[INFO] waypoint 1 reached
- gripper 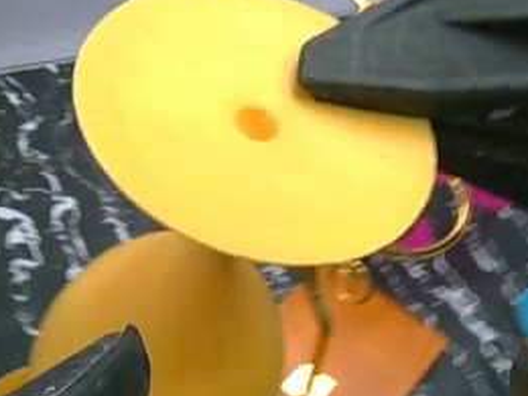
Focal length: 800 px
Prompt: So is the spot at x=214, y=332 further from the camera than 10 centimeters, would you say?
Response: yes

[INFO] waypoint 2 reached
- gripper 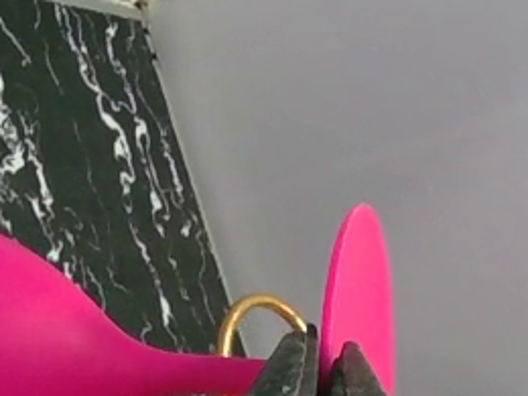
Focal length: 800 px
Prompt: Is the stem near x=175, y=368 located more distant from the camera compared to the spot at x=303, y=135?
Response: no

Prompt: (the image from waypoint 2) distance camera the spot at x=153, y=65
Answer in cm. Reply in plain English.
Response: The spot at x=153, y=65 appears at a camera distance of 86.3 centimeters.

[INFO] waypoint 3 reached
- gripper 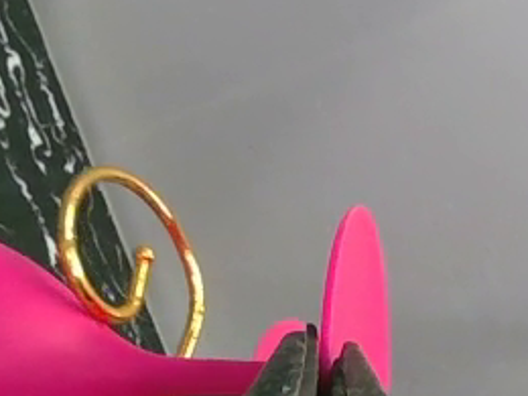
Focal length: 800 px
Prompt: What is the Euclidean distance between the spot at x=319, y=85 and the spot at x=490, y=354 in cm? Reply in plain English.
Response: The spot at x=490, y=354 lies at a distance from the spot at x=319, y=85 of about 30.5 centimeters.

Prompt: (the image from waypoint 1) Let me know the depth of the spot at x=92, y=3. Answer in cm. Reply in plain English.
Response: From where the picture was taken, the spot at x=92, y=3 is about 80.6 centimeters away.

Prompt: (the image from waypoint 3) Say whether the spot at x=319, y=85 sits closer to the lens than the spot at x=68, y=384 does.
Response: no

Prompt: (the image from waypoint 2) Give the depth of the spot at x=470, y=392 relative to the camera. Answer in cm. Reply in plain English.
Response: The picture puts the spot at x=470, y=392 at a depth of 76.9 centimeters.

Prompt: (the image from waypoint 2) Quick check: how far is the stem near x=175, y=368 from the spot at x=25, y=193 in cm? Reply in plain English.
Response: The stem near x=175, y=368 and the spot at x=25, y=193 sit about 52.3 centimeters from each other.

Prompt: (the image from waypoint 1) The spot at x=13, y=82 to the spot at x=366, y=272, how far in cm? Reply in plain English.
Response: The actual distance between the spot at x=13, y=82 and the spot at x=366, y=272 is close to 37.7 centimeters.

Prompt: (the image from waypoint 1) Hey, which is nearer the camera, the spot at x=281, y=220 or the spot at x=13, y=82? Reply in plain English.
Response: Measured from the camera, the closer of the spot at x=281, y=220 and the spot at x=13, y=82 is the spot at x=281, y=220.

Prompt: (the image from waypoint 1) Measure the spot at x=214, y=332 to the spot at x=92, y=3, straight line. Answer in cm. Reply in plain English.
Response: A string stretched from the spot at x=214, y=332 to the spot at x=92, y=3 would measure 65.0 centimeters.

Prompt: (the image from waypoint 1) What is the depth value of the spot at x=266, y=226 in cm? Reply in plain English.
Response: The camera sees the spot at x=266, y=226 at a depth of 14.6 centimeters.

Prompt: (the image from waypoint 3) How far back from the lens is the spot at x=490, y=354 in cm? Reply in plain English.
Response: Measured from the camera, the spot at x=490, y=354 is 74.2 centimeters away.

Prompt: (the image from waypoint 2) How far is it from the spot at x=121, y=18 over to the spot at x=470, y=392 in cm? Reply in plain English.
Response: The 3D distance between the spot at x=121, y=18 and the spot at x=470, y=392 comes to 51.7 centimeters.

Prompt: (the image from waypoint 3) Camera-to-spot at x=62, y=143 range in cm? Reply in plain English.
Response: Looking through the camera, the spot at x=62, y=143 is about 79.3 centimeters away.

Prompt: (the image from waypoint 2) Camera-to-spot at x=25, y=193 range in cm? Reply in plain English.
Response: Looking through the camera, the spot at x=25, y=193 is about 64.2 centimeters away.

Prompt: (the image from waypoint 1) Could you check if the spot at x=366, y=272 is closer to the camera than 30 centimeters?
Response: no

